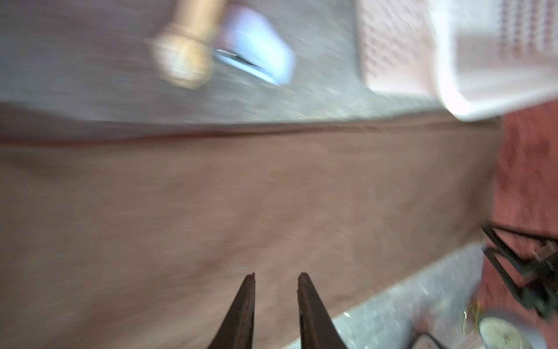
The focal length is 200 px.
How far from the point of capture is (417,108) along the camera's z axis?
28.2cm

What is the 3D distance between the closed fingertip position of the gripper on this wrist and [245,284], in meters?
0.02

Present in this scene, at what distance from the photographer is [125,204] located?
0.518 feet

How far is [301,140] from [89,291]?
22.1 centimetres

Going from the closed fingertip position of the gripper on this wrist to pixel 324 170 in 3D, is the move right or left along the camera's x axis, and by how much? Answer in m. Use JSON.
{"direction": "right", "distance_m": 0.056}

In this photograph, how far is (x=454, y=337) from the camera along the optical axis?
0.41m

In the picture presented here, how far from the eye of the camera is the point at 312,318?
67 millimetres

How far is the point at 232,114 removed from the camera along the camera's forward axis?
183 millimetres

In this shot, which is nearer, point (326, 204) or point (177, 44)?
point (177, 44)

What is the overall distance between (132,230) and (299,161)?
0.16 metres

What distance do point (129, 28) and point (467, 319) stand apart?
2.314ft

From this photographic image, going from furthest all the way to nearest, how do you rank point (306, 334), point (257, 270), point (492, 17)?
point (492, 17)
point (257, 270)
point (306, 334)

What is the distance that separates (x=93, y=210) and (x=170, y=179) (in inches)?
2.24

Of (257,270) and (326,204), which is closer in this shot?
(257,270)

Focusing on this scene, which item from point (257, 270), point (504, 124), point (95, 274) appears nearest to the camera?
point (95, 274)

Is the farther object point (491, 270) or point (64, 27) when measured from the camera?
point (491, 270)

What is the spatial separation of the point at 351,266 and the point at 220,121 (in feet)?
0.79

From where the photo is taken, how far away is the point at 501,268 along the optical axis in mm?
323

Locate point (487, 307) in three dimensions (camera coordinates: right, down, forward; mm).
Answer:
(447, 267, 415)

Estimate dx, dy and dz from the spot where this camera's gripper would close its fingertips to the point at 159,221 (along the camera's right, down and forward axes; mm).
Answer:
(-101, -12, 75)

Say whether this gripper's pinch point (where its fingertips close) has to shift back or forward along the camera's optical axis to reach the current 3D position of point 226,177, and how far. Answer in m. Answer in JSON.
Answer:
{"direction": "forward", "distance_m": 0.093}

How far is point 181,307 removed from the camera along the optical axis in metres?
0.18

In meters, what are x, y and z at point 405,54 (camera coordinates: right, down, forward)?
(0.109, -0.094, 0.167)

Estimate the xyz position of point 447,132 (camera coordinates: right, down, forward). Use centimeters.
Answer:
(27.7, -6.2, 31.8)

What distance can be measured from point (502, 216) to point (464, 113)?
0.50m

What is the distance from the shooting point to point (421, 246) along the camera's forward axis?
1.079 feet

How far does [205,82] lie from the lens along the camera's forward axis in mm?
171
